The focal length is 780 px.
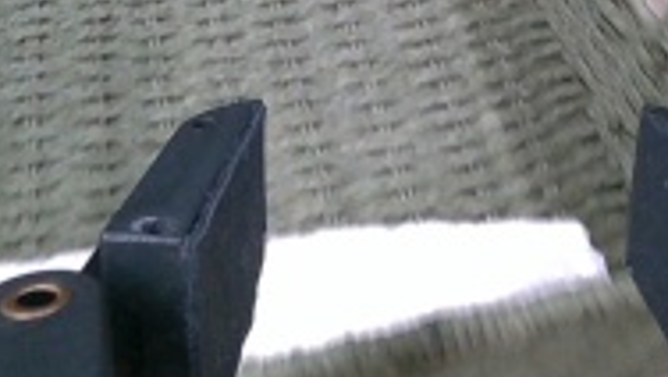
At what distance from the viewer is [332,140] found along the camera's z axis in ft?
0.972

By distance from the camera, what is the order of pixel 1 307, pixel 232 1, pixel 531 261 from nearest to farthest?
pixel 1 307 < pixel 531 261 < pixel 232 1

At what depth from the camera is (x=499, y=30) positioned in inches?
12.59

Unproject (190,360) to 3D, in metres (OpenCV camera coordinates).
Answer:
(-0.013, 0.016, 0.075)

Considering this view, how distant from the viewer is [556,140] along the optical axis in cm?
29.5

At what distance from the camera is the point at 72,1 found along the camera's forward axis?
326mm

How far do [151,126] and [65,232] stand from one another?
5.1 centimetres

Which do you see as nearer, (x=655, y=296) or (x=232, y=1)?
(x=655, y=296)

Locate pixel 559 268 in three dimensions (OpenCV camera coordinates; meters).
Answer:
(0.079, 0.028, 0.270)

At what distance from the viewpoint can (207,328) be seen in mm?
78

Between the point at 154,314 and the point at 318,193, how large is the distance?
21.2 cm

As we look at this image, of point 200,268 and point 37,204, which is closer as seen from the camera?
point 200,268

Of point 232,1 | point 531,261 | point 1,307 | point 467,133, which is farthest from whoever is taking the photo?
point 232,1

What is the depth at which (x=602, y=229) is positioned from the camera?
277 mm

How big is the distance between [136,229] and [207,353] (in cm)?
1.5

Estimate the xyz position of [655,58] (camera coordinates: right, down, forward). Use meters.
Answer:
(0.103, -0.041, 0.239)

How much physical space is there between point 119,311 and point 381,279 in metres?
0.199

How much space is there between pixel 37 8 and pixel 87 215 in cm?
10.2

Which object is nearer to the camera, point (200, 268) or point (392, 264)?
point (200, 268)

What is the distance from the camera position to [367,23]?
1.060 feet

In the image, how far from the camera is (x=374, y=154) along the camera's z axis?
0.962ft

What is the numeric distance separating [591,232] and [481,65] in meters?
0.082

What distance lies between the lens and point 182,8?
32.5 cm
